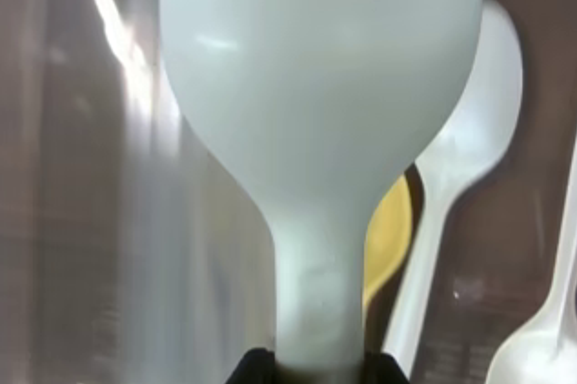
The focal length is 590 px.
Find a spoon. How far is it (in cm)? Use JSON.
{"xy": [463, 153], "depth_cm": 20.4}
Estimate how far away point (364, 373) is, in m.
0.085
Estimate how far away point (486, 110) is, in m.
0.201
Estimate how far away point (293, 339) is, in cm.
8.8
